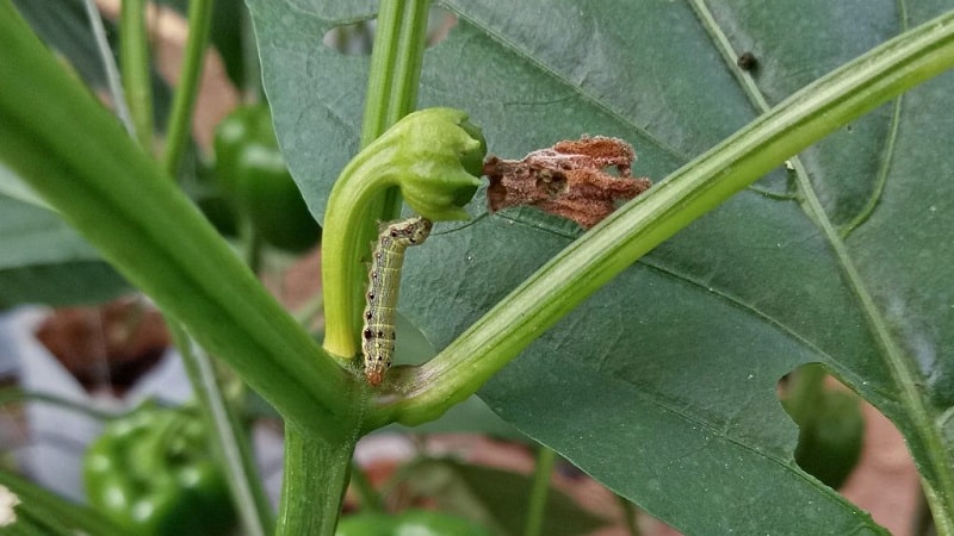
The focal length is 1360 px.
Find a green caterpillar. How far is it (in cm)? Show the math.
Location: (386, 292)
Edges: (369, 382), (402, 220)
Apparent size = sqrt((402 - 369)**2 + (382 - 220)**2) = 165 px
Actual size ~ 1.6 cm
Depth = focal length * actual size / apparent size = 1360 * 1.6 / 165 = 13.2 cm
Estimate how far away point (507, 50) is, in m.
0.154
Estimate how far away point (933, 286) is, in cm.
14.7
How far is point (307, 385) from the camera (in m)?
0.120
